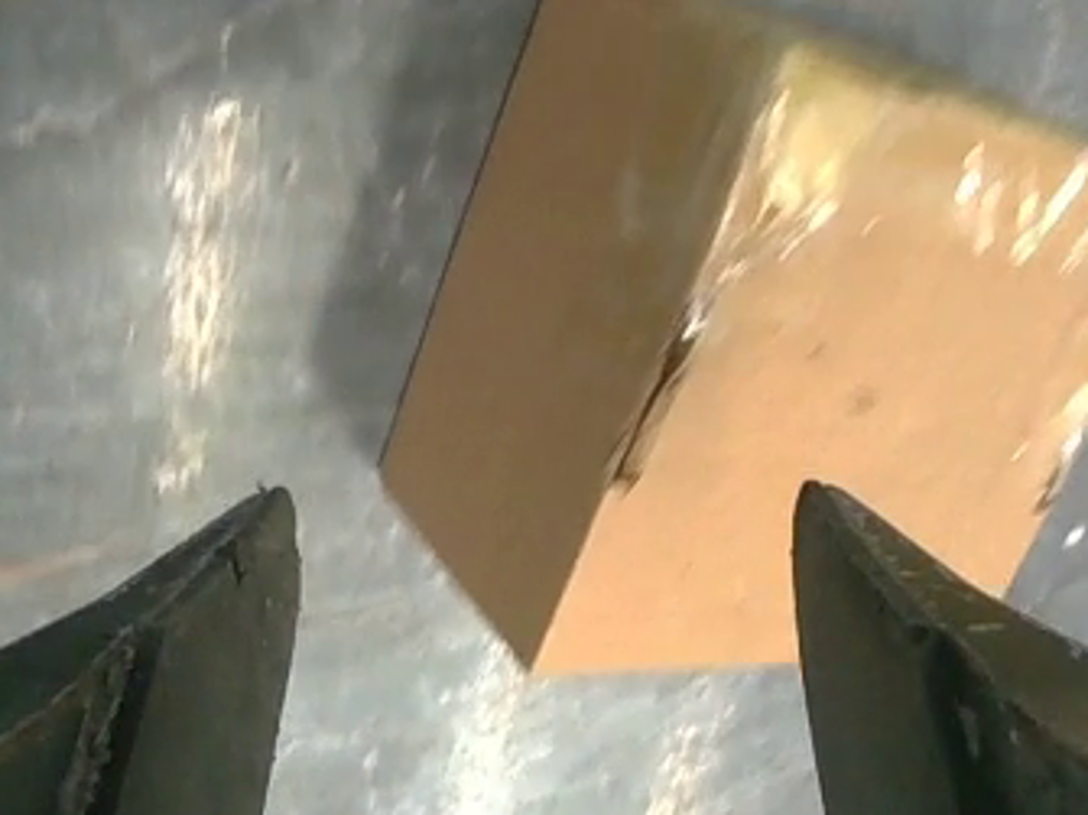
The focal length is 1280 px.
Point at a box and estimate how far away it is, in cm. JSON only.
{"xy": [768, 261], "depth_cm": 18.0}
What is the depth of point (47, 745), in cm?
7.8
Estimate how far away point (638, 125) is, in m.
0.185
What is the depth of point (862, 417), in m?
0.207
